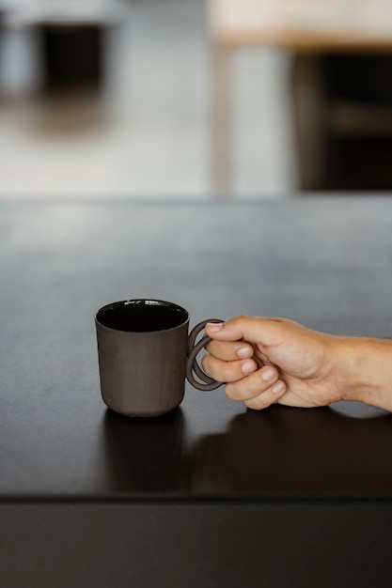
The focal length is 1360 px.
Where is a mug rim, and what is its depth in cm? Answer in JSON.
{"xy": [145, 303], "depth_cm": 119.6}
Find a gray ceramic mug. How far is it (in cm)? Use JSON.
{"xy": [148, 356], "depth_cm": 112.8}
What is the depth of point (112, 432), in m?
1.14
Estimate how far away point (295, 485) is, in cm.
106.5
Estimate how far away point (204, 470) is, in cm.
108.4
